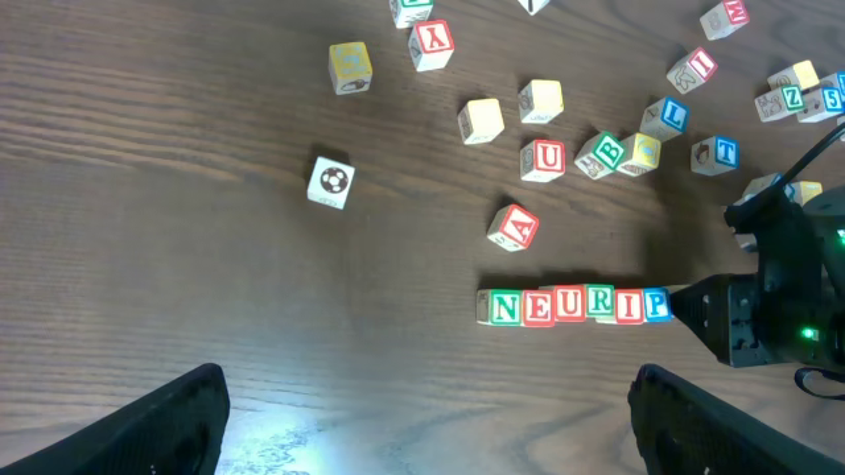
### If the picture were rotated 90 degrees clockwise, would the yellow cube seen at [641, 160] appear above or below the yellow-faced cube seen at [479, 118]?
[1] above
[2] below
[2]

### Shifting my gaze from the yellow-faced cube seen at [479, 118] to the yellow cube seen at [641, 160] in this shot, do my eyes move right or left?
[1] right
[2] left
[1]

